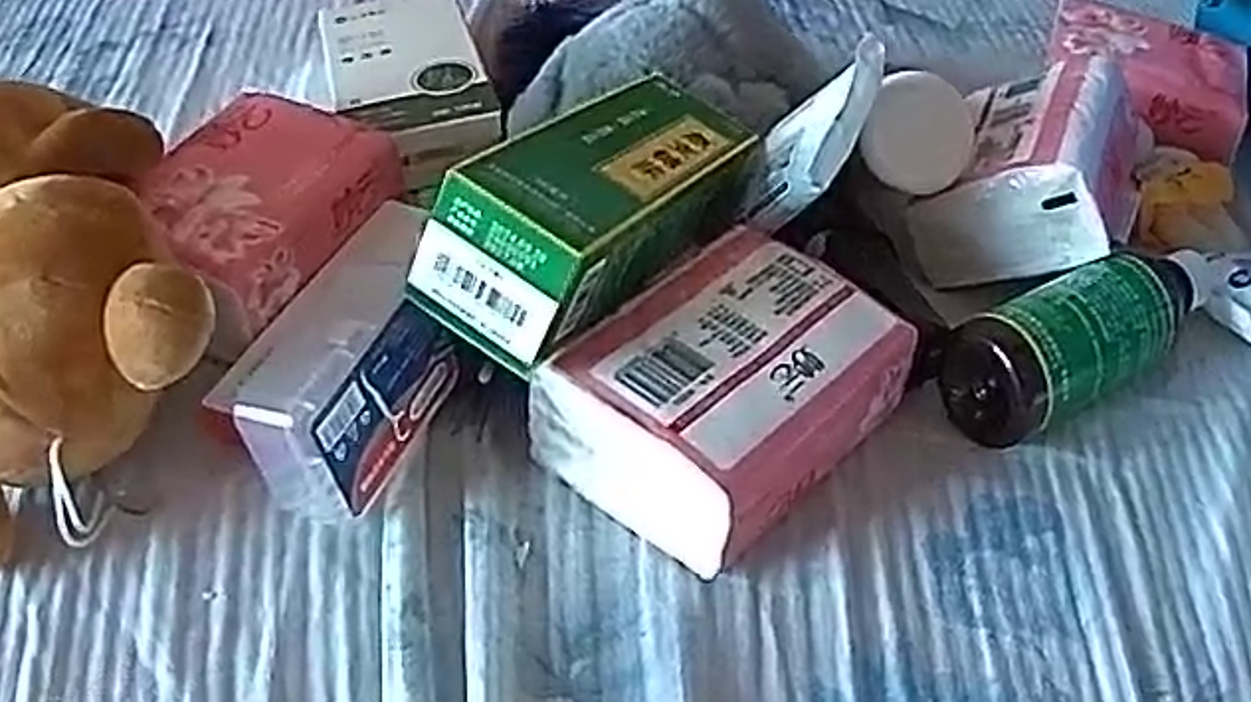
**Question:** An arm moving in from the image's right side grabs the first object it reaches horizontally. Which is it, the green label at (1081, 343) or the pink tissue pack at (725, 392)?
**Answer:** The green label

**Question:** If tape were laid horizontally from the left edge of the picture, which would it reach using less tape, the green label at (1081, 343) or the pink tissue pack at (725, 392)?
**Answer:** The pink tissue pack

